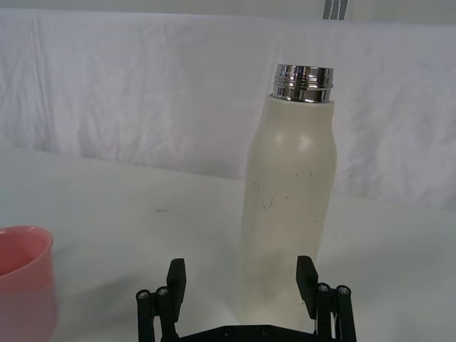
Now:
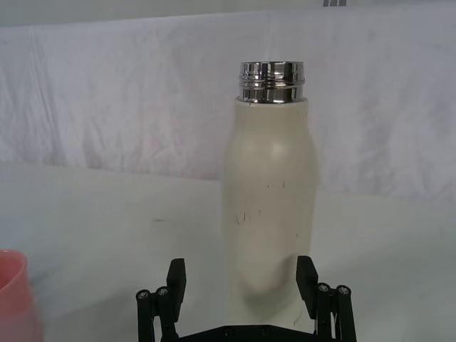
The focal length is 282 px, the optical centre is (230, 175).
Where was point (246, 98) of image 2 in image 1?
[280, 96]
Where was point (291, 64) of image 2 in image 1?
[324, 69]
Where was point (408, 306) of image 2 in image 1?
[396, 296]
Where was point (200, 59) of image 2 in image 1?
[205, 57]
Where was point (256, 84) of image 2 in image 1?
[291, 84]
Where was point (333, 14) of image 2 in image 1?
[335, 26]
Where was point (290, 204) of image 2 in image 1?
[313, 193]
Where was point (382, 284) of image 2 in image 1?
[373, 277]
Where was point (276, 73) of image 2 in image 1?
[310, 75]
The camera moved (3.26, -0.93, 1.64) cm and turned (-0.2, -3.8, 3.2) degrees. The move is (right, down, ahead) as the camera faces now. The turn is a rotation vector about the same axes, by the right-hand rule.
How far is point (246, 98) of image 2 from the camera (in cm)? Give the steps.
Match in image 1: (280, 96)
Lens distortion: small
Without the rotation = (280, 96) rotated by (0.2, 3.8, -3.2) degrees = (295, 91)
Disparity in x = 295 − 246 = 49 px
Pixels from centre = 295 − 230 = 65 px
Depth = (focal length × move right − pixels from centre × move ahead) ÷ disparity = (282 × 3.26 − 65 × 1.64) ÷ 49 = (919.32 − 106.6) ÷ 49 = 812.72 ÷ 49 = 16.6 cm
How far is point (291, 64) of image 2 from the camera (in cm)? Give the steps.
Match in image 1: (324, 69)
Lens distortion: small
Without the rotation = (324, 69) rotated by (0.2, 3.8, -3.2) degrees = (339, 60)
Disparity in x = 339 − 291 = 48 px
Pixels from centre = 339 − 230 = 109 px
Depth = (focal length × move right − pixels from centre × move ahead) ÷ disparity = (282 × 3.26 − 109 × 1.64) ÷ 48 = (919.32 − 178.76) ÷ 48 = 740.56 ÷ 48 = 15.4 cm
